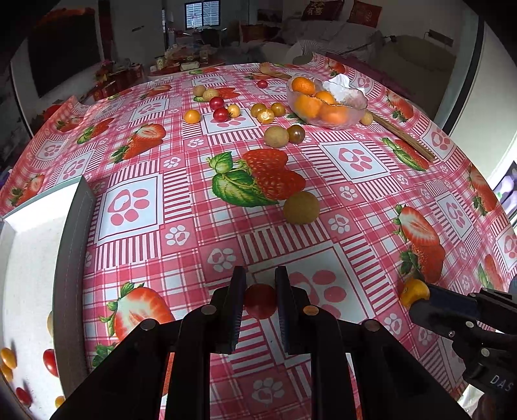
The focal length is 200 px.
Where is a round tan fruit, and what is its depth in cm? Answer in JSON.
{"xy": [301, 207], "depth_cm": 14.3}
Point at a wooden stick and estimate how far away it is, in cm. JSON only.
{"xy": [402, 136], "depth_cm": 25.9}
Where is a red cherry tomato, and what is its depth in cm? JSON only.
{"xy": [260, 301], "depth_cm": 11.1}
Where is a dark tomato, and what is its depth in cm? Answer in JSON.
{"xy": [296, 133], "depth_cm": 20.3}
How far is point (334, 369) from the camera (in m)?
0.047
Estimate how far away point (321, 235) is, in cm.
15.0
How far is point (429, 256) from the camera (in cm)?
13.9
